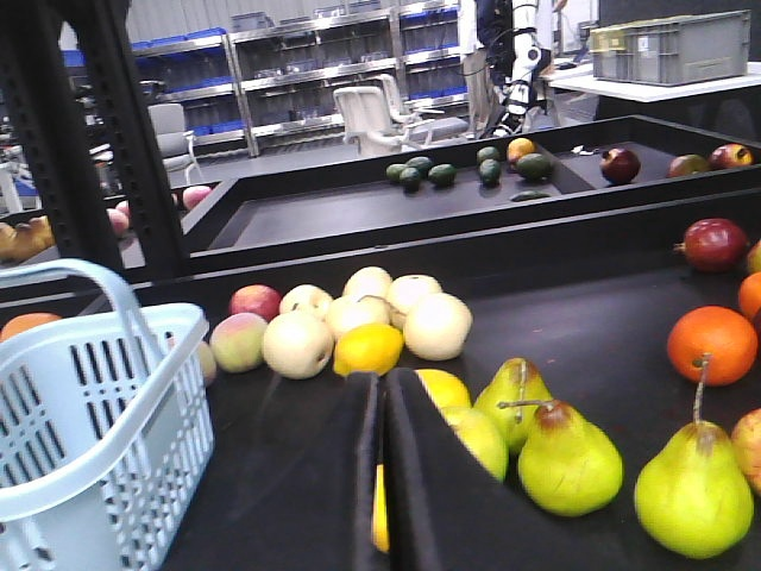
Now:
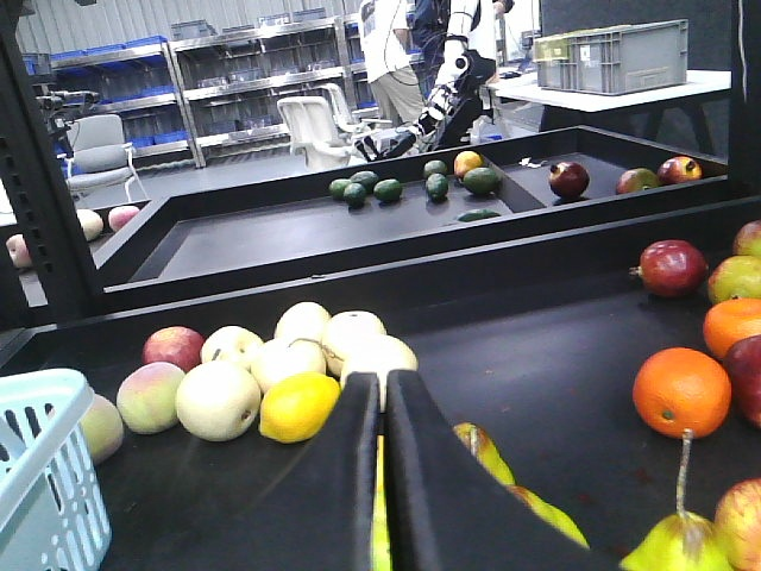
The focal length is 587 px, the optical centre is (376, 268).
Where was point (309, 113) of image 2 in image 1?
[364, 103]
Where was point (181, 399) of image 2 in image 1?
[267, 340]
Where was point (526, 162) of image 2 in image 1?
[578, 150]
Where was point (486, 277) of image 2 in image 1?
[536, 251]
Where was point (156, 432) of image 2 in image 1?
[242, 371]
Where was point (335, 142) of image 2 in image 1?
[388, 131]
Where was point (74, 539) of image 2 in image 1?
[191, 437]
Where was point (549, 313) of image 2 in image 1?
[595, 284]
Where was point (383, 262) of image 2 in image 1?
[440, 235]
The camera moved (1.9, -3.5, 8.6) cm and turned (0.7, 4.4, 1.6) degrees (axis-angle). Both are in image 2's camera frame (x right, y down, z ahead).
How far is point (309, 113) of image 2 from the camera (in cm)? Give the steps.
Same point in image 1: (364, 103)
Lens distortion: small
Corrected for the turn = (364, 103) rotated by (-0.7, -4.4, -1.6) degrees = (314, 111)
Disparity in x = 314 − 309 = 5 px, too small to triangulate
Estimated depth ≈ 310.8 cm
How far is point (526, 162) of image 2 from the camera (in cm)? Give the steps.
Same point in image 1: (578, 150)
Lens distortion: small
Corrected for the turn = (578, 150) rotated by (-0.7, -4.4, -1.6) degrees = (525, 155)
Disparity in y = 155 − 162 = -7 px, too small to triangulate
Estimated depth ≈ 164.3 cm
